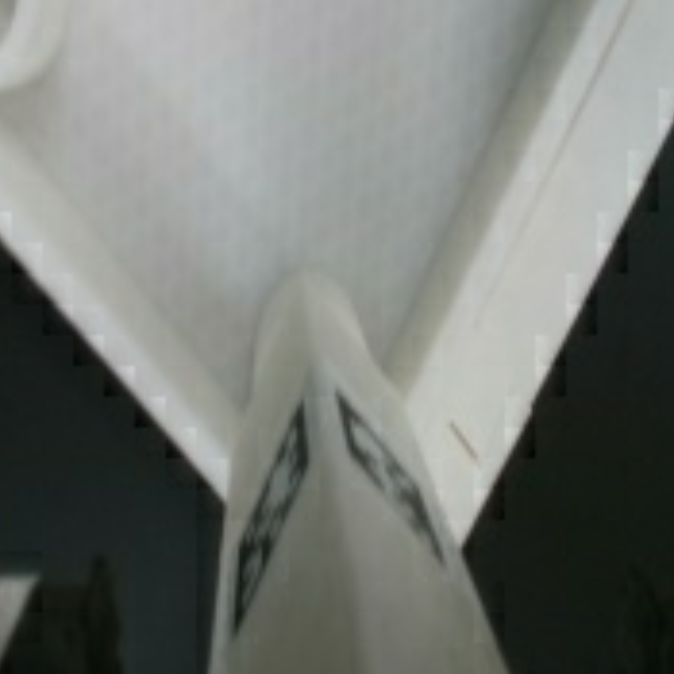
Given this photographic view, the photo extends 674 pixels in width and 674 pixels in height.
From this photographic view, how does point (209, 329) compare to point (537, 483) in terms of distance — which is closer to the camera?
point (209, 329)

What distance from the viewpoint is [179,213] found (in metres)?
0.173

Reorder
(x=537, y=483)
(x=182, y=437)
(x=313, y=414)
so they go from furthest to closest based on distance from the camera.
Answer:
(x=537, y=483)
(x=182, y=437)
(x=313, y=414)

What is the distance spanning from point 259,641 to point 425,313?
100 mm

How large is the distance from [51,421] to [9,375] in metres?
0.014

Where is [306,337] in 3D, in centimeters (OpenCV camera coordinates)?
(-0.7, 0.0, 12.9)

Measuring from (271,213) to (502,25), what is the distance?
73 mm

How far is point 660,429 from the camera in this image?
201mm

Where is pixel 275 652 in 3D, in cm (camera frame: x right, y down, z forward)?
(-0.8, 2.2, 7.8)

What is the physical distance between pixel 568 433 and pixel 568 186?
0.058m

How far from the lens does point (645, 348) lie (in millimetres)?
196

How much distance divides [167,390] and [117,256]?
0.035m

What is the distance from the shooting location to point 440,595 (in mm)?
90

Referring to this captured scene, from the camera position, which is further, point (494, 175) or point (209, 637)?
point (209, 637)

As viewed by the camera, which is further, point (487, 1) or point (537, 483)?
point (537, 483)

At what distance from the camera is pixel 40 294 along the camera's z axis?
17.5cm

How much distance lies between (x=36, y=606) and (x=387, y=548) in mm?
45

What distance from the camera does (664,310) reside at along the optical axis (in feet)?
0.640

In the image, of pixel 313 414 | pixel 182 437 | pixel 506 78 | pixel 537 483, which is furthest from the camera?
pixel 537 483

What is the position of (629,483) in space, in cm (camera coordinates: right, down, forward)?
(9.6, 2.7, 20.3)

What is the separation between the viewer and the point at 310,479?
9.1 centimetres

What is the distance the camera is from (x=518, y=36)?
0.175 metres

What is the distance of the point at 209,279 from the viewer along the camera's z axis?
0.581 feet
